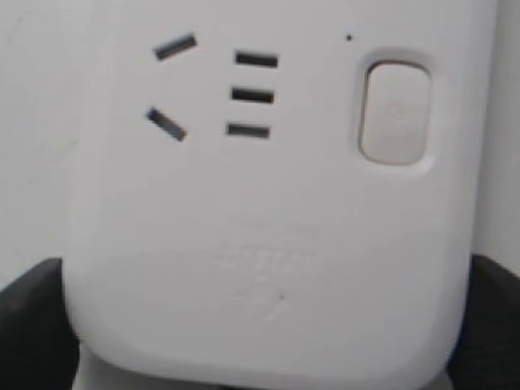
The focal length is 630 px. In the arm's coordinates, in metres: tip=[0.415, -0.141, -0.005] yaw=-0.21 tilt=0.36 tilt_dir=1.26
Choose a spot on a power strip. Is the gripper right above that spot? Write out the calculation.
Power strip: pixel (274, 214)
Going straight down, the gripper lands at: (267, 328)
Error right in the picture: about 0.000 m
Error up in the picture: about 0.023 m
Picture right, in the arm's axes = (cos(yaw), sin(yaw)) = (cos(-0.21), sin(-0.21)) = (0.978, -0.208)
Picture up, in the arm's axes = (-sin(yaw), cos(yaw)) = (0.208, 0.978)
Move = error right * picture right + error up * picture up = 0.000 * (0.978, -0.208) + 0.023 * (0.208, 0.978) = (0.005, 0.022) m
New position = tip + move = (0.415, -0.141) + (0.005, 0.022) = (0.420, -0.119) m
Length of the move = sqrt(0.005^2 + 0.022^2) = 0.023 m
Lined up (within 0.02 m)? 0.023 >= 0.02, so no
